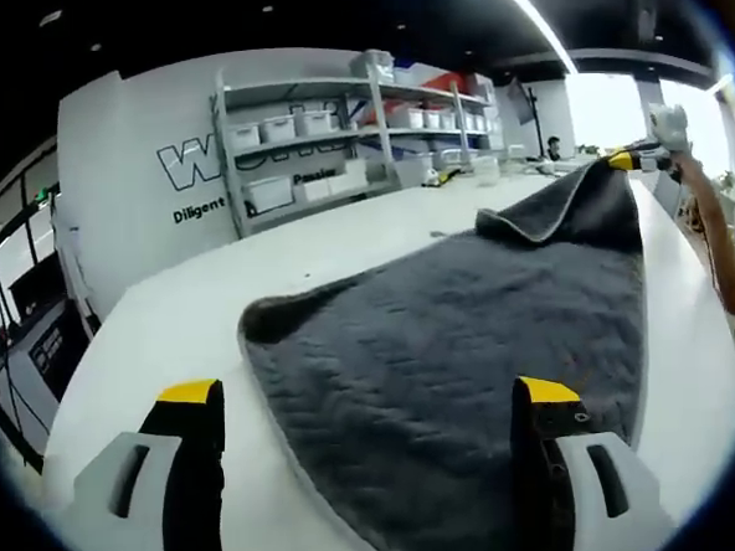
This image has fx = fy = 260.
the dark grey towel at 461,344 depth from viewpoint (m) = 0.20
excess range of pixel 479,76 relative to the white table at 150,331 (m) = 3.43
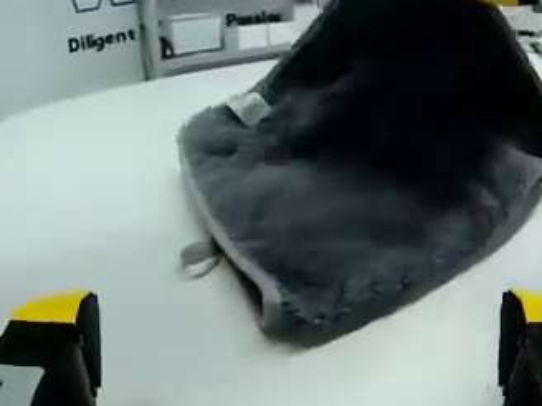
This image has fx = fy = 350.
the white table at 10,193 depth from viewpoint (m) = 0.34
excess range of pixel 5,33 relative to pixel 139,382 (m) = 1.60
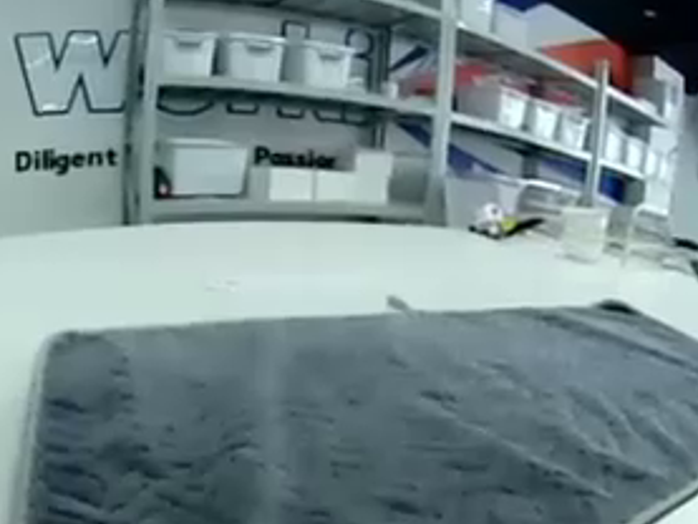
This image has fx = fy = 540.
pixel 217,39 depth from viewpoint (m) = 2.39
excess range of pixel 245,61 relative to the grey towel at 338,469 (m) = 2.13
